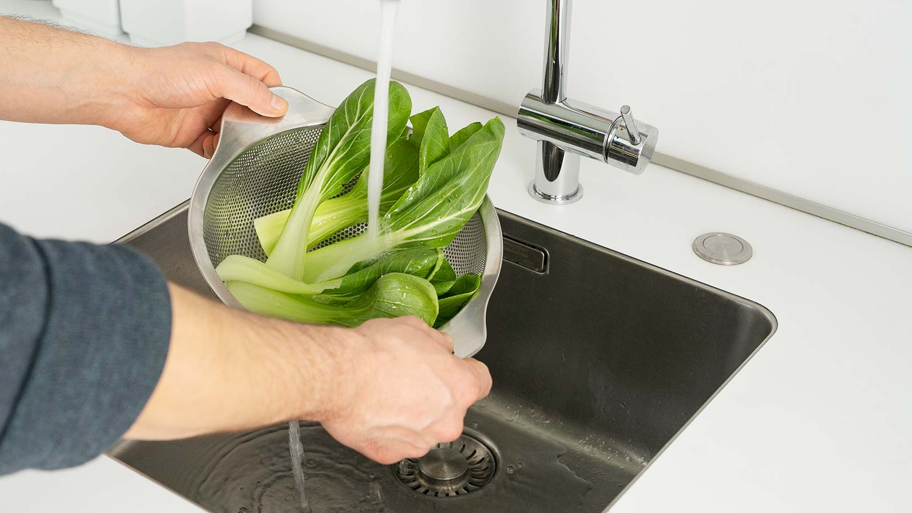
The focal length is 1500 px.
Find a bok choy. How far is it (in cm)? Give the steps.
Position in the image: (405, 211)
Edges: (257, 312), (497, 119)
Apparent size = sqrt((497 - 257)**2 + (312 - 119)**2) = 308 px
Physical size ~ 21.0 cm
Distance = focal length * physical size / apparent size = 1500 * 21.0 / 308 = 102.3 cm
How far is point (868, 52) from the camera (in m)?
1.061
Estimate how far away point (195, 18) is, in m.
1.291
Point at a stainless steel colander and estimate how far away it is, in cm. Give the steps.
Position in the image: (271, 187)
Edges: (207, 164), (494, 282)
Apparent size = sqrt((494 - 207)**2 + (282 - 164)**2) = 310 px
Physical size ~ 22.0 cm
Distance = focal length * physical size / apparent size = 1500 * 22.0 / 310 = 106.5 cm
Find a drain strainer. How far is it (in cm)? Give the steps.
Position in the image: (449, 468)
Edges: (398, 478), (495, 458)
Apparent size = sqrt((495 - 398)**2 + (478 - 458)**2) = 99 px
Physical size ~ 7.3 cm
Distance = focal length * physical size / apparent size = 1500 * 7.3 / 99 = 110.6 cm
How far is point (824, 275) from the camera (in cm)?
106.7
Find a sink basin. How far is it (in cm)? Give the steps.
Position in the image: (542, 408)
Edges: (114, 457), (772, 333)
Apparent size = sqrt((772 - 114)**2 + (457 - 333)**2) = 670 px
Physical size ~ 49.3 cm
Distance = focal length * physical size / apparent size = 1500 * 49.3 / 670 = 110.4 cm
